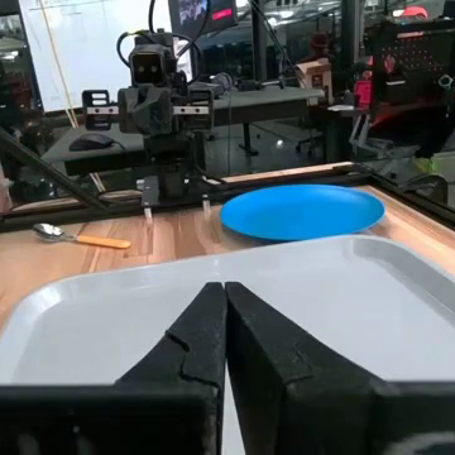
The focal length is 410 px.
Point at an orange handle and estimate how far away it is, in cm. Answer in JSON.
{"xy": [84, 239], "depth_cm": 65.7}
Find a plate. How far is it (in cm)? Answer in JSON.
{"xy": [291, 212], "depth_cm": 66.3}
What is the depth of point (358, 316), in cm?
38.8
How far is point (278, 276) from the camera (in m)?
0.478
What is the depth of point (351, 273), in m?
0.463
